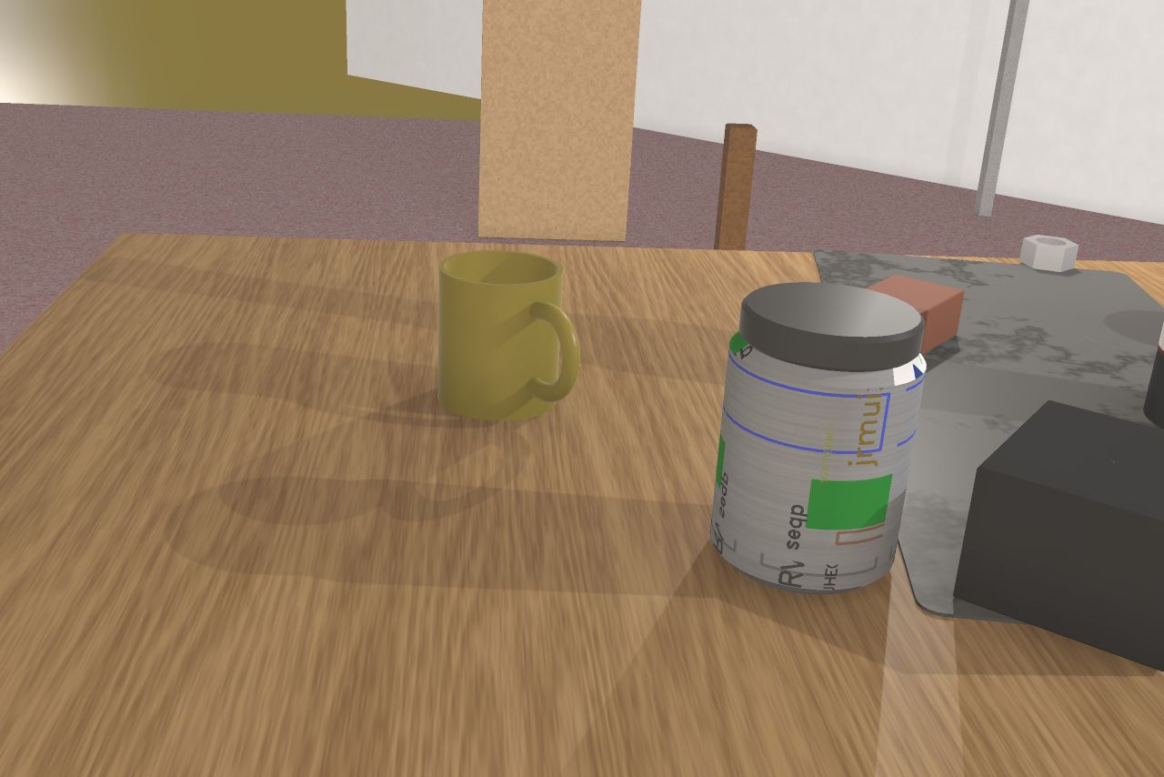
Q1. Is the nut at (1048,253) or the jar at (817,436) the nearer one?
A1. In the depth comparison of the nut at (1048,253) and the jar at (817,436), the closer one is the jar.

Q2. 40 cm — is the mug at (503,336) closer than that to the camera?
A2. Nope

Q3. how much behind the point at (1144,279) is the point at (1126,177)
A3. The additional distance from the camera to the point at (1126,177), beyond the point at (1144,279), is 301.9 cm.

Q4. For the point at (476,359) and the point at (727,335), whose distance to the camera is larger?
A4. Between the point at (476,359) and the point at (727,335), the object deeper in the scene is the point at (727,335).

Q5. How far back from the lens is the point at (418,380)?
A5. The distance between the camera and the point at (418,380) comes out to 73.6 cm.

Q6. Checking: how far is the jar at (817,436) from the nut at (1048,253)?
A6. The vector from the jar at (817,436) to the nut at (1048,253) has a length of 61.9 cm.

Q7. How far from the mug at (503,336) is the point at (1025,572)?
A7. Measured in 3D, the distance from the point at (1025,572) to the mug at (503,336) is 29.5 cm.

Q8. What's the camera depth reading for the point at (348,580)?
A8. The range from the camera to the point at (348,580) is 52.3 cm.

